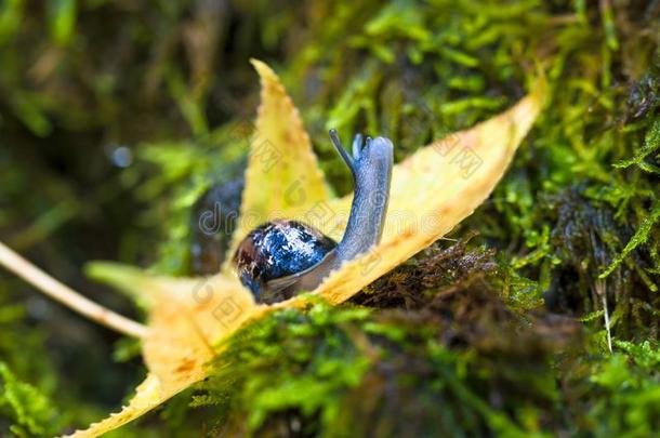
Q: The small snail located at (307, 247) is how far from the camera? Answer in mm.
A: approx. 144 mm
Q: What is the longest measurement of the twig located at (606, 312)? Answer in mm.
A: approx. 11 mm
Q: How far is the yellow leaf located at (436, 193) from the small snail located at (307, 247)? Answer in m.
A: approx. 0.022 m
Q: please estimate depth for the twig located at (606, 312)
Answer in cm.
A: approx. 14.9 cm
